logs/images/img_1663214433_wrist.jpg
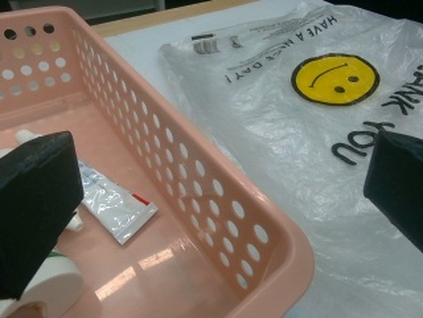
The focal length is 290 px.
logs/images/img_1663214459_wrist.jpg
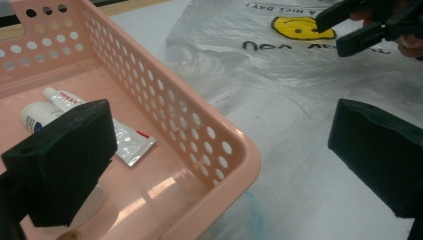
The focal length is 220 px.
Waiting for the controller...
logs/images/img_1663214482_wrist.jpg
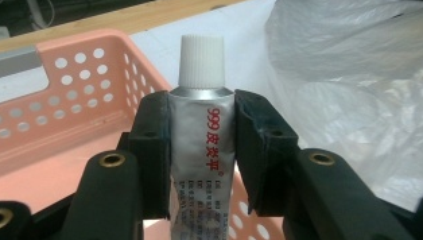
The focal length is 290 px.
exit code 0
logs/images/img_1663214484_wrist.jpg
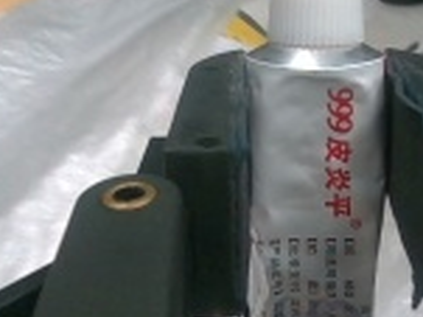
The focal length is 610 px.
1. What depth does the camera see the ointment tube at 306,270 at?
10.3 cm
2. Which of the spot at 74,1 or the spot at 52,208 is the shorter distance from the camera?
the spot at 52,208
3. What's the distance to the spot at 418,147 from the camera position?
8.4 cm
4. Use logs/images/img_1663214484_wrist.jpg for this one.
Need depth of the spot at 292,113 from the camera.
9.2 cm
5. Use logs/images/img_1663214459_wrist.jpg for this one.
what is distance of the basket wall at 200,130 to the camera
15.2 cm
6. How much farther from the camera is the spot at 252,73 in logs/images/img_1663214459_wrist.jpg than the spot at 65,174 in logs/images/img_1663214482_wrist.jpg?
7.2 cm
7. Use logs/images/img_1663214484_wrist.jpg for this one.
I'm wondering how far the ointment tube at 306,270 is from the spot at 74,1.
42.2 cm
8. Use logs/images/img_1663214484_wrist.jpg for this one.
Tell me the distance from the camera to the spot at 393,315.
27.8 cm
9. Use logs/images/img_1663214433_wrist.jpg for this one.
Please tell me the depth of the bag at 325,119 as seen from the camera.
29.1 cm
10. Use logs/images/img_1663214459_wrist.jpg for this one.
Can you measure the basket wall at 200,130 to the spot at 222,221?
7.7 cm
